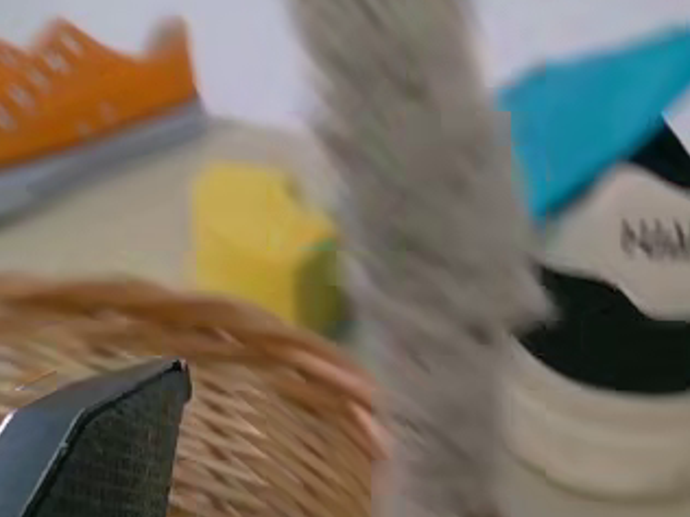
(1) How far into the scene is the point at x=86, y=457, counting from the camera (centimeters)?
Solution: roughly 7.3 cm
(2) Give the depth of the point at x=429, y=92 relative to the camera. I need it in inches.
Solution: roughly 3.1 in
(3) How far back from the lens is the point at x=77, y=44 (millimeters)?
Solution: roughly 564 mm
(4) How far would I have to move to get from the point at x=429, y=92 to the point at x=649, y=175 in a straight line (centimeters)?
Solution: roughly 20.0 cm
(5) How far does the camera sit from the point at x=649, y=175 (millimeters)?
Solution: roughly 260 mm
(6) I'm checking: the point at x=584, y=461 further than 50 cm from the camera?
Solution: no
